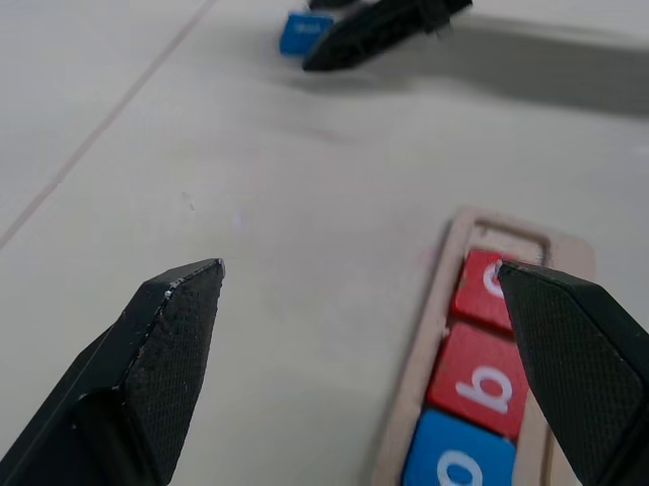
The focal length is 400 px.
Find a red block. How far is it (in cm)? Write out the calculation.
Pixel: (479, 384)
Opposite edges: (469, 420), (501, 340)
Span in pixels = √((501 - 469)² + (420 - 340)²) = 86 px
Physical span ≈ 3.1 cm
Distance from the camera = focal length · physical span / span in pixels = 400 · 3.1 / 86 = 14.4 cm
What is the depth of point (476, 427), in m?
0.133
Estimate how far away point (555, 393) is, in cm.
7.7
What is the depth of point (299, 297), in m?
0.162
